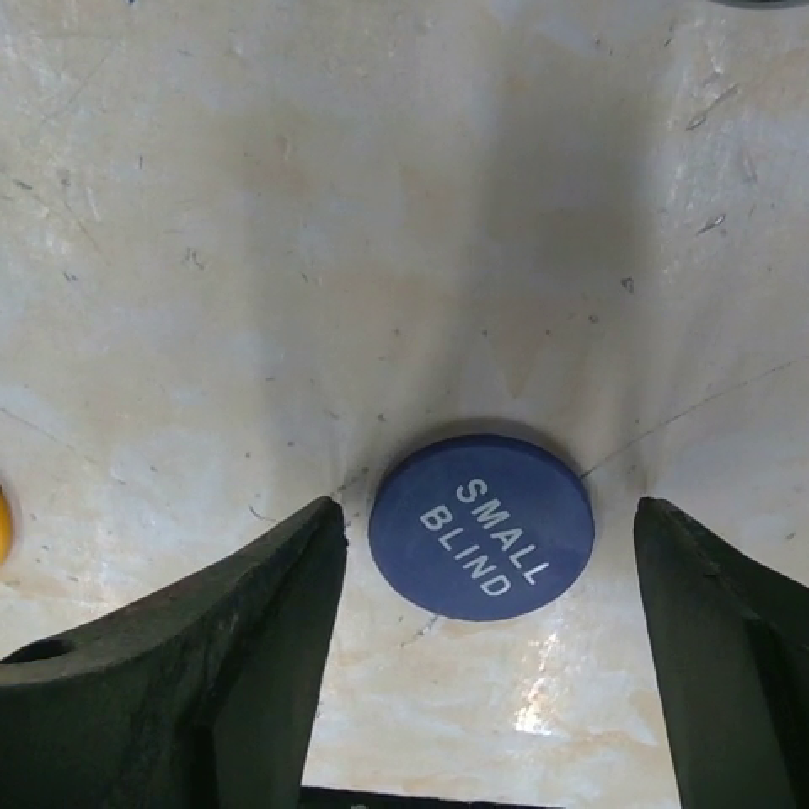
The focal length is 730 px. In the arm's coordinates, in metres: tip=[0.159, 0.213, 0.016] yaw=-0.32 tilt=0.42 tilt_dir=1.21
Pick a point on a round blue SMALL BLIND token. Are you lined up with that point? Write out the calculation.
Round blue SMALL BLIND token: pixel (479, 523)
Where the gripper would land: (493, 509)
Gap right in the image ≈ -0.003 m
Gap up in the image ≈ -0.002 m
Image right, in the arm's axes = (cos(yaw), sin(yaw)) = (cos(-0.32), sin(-0.32)) = (0.949, -0.315)
Image up, in the arm's axes = (-sin(yaw), cos(yaw)) = (0.315, 0.949)
Move = gap right × image right + gap up × image up = -0.003 × (0.949, -0.315) + (-0.002) × (0.315, 0.949) = (-0.003, -0.001) m
Target = tip + move = (0.159, 0.213) + (-0.003, -0.001) = (0.156, 0.212) m
Length of the move = √((-0.003)² + (-0.001)²) = 0.003 m
Lined up (within 0.02 m)? 0.003 < 0.02, so yes
